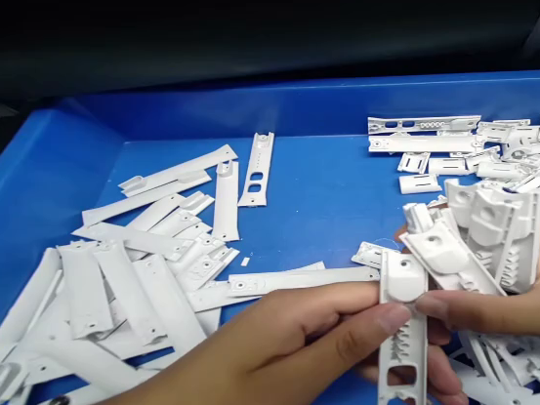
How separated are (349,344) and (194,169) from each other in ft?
0.911

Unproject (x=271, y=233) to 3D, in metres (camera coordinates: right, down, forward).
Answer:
(0.003, 0.035, 0.287)

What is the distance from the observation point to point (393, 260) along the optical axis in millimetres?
118

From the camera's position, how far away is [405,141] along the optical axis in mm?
282

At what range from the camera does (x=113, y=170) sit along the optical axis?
38.4cm

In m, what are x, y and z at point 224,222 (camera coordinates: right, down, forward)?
(-0.036, 0.024, 0.305)

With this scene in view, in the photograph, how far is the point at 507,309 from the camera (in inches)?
3.60

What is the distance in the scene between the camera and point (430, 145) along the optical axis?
10.82 inches

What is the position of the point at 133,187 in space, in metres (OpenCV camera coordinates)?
(-0.119, -0.017, 0.353)

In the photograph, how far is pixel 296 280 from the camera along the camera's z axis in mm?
233

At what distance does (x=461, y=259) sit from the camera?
0.104m

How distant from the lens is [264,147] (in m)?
0.342

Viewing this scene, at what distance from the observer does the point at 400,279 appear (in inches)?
4.56

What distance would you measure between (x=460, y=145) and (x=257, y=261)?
230 millimetres
